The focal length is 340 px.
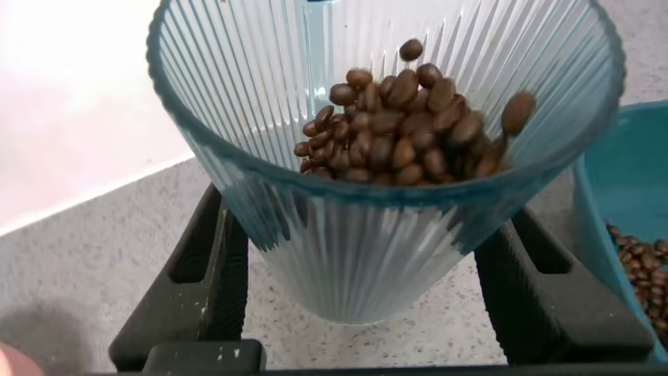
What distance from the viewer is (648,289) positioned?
23.0cm

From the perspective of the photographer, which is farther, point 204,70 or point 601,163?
point 601,163

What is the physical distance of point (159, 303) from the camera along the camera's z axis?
0.230ft

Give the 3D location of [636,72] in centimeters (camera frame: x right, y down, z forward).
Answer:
(31.0, -11.5, 33.6)

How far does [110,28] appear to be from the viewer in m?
0.258

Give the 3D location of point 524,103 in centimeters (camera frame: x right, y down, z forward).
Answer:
(4.8, -2.0, 8.1)

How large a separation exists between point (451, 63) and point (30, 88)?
1.057ft

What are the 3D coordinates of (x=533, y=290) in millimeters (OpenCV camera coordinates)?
(45, 23, 73)

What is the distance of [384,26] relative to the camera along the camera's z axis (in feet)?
0.366

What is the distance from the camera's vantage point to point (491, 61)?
9.2 cm

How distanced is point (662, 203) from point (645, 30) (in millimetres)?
225

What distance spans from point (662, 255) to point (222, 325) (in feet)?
1.033

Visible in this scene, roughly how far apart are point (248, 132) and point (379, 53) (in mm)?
53

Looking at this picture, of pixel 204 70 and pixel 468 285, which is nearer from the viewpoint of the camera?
pixel 204 70

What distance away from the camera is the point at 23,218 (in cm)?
35.1

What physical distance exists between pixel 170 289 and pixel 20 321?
35.0cm

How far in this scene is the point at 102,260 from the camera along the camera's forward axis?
323mm

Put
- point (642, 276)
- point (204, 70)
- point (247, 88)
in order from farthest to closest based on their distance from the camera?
point (642, 276), point (247, 88), point (204, 70)

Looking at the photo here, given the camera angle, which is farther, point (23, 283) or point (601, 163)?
point (23, 283)

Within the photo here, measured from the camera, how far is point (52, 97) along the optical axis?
0.910 feet

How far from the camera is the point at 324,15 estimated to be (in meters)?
0.113

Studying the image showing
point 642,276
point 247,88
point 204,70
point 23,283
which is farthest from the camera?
point 23,283

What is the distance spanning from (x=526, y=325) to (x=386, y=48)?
92mm
